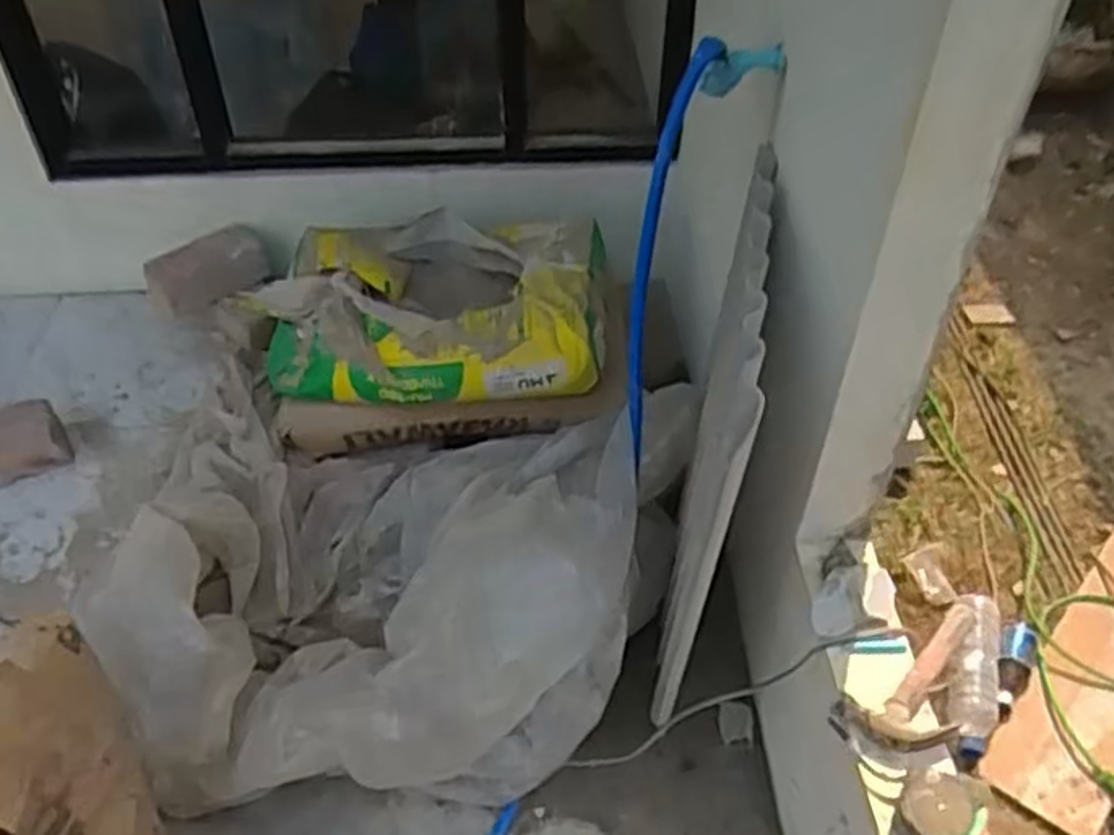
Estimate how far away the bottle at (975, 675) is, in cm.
135.1
